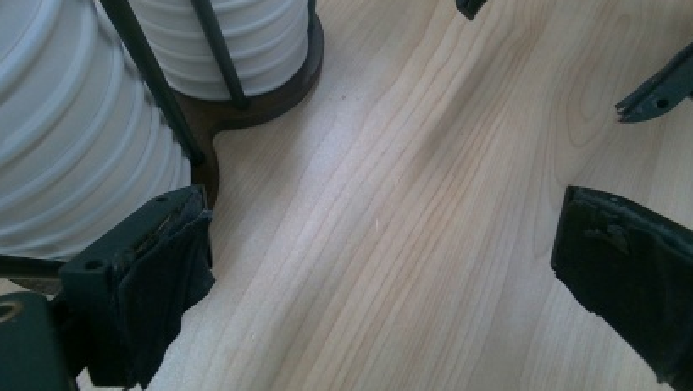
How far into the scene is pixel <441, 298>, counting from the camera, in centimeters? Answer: 17.5
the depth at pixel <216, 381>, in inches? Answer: 6.1
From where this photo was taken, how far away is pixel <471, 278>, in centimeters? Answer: 18.0
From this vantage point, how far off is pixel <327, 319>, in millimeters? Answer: 167
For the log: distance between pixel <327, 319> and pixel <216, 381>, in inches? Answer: 2.1
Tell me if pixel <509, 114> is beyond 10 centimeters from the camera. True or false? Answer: True.
